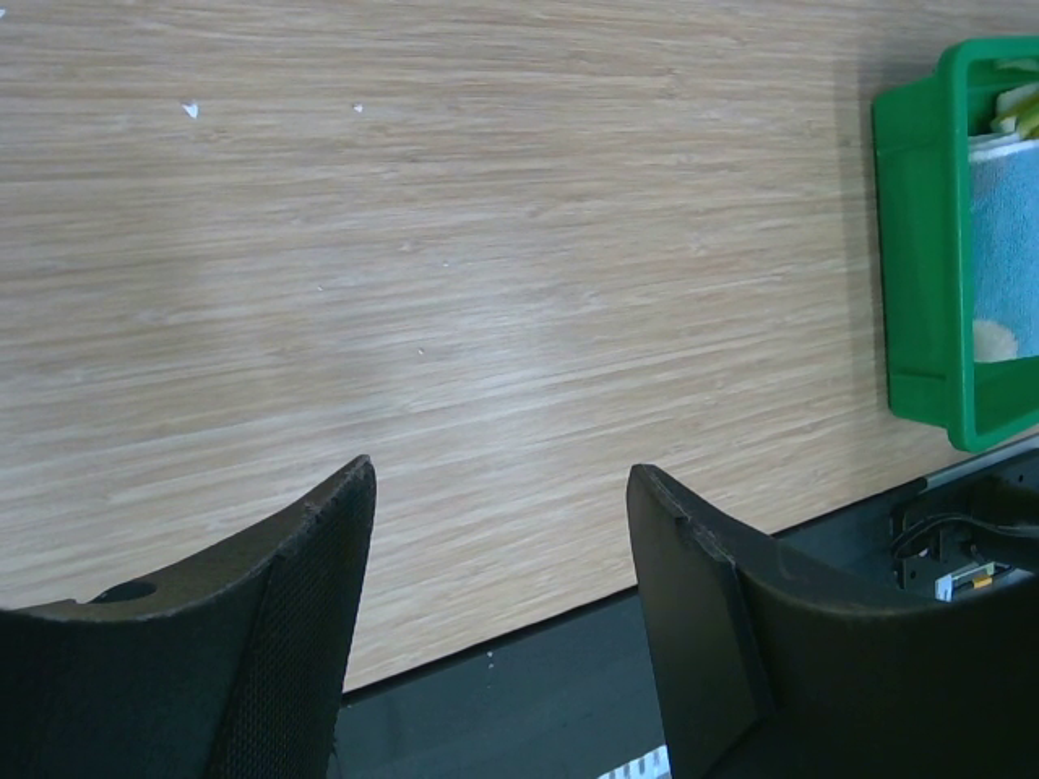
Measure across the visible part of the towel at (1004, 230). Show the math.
Physical size ≈ 14.1 cm
Edge pixels: (1004, 137), (1004, 359)
Size in the image = 359 − 137 = 222 px
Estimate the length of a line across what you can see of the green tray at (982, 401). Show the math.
Physical size ≈ 23.4 cm
Edge pixels: (956, 47), (956, 445)
Size in the image = 445 − 47 = 398 px
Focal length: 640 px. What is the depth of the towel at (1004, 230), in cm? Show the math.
Depth = focal length × physical size ÷ size in the image = 640 × 14.1 ÷ 222 = 40.6 cm
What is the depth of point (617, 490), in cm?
36.0
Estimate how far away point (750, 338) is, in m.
0.390
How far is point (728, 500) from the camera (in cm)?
39.8
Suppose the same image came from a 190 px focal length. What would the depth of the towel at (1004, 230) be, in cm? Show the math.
Depth = focal length × physical size ÷ size in the image = 190 × 14.1 ÷ 222 = 12.1 cm
